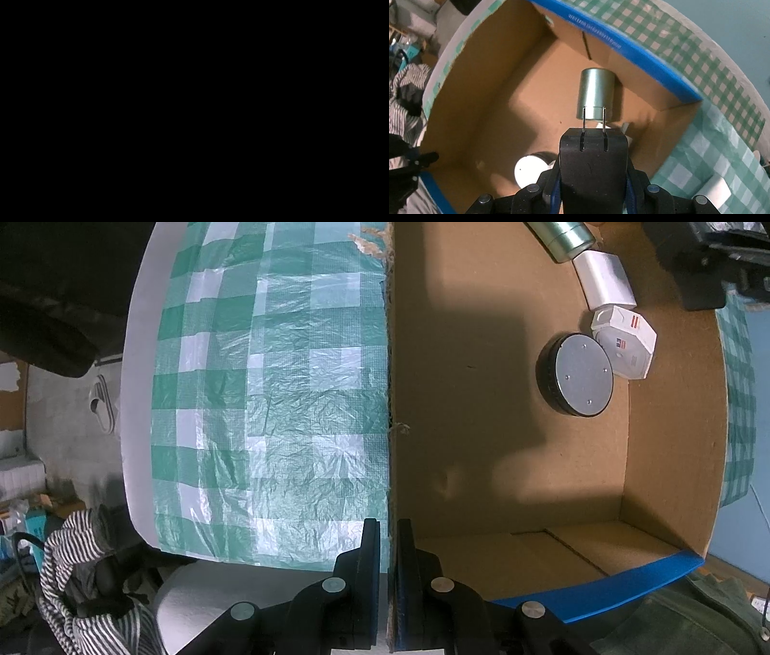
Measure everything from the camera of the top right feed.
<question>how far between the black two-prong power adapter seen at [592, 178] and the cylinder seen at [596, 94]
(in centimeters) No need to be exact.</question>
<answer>12 centimeters.</answer>
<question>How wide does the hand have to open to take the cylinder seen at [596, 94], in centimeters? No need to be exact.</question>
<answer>4 centimeters.</answer>
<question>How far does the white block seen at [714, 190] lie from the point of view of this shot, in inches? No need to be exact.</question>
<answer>7 inches.</answer>
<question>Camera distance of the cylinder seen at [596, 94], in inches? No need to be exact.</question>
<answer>8 inches.</answer>
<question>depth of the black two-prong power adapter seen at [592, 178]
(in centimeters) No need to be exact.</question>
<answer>8 centimeters.</answer>
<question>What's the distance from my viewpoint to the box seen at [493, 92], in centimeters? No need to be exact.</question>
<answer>23 centimeters.</answer>
